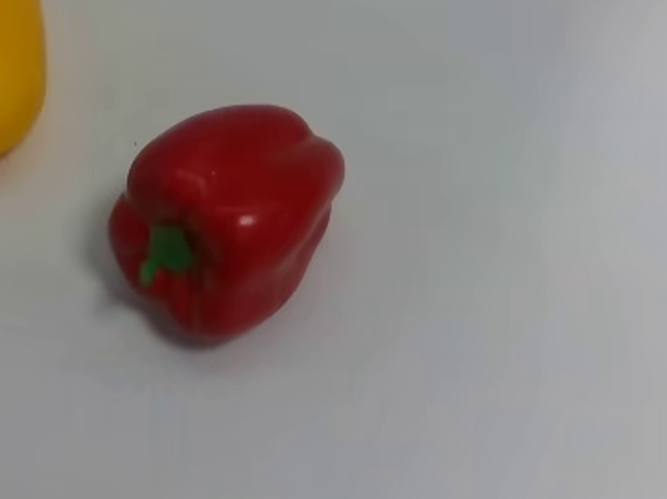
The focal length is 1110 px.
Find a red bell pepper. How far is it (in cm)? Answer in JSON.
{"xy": [222, 214], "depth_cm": 37.3}
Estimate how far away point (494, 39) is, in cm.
53.1
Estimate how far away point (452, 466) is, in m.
0.389
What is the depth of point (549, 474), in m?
0.387
